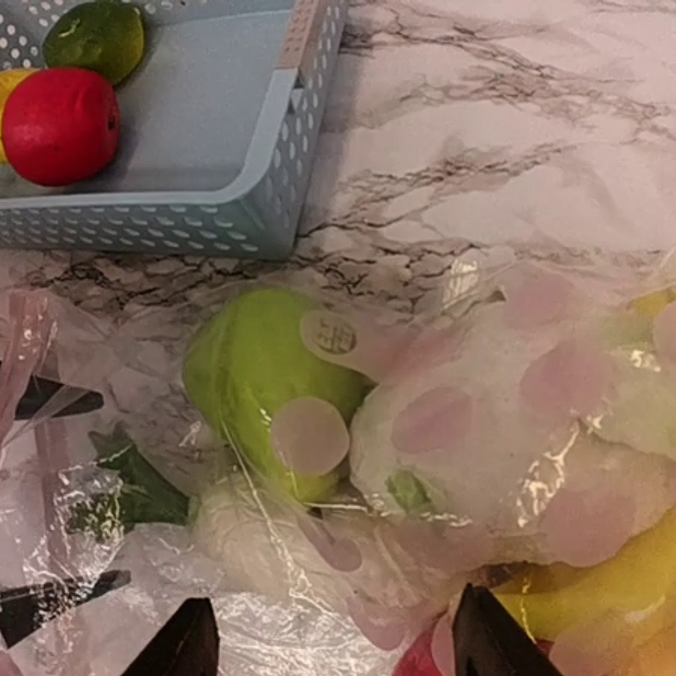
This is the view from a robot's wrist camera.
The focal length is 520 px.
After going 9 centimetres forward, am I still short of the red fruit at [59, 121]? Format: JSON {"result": true}
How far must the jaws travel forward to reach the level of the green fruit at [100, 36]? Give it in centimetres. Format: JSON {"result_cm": 28.5}
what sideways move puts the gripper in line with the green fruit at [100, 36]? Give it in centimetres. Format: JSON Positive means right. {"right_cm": -15.2}
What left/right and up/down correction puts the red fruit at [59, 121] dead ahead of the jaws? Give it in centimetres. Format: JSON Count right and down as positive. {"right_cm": -15.1, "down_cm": -9.7}
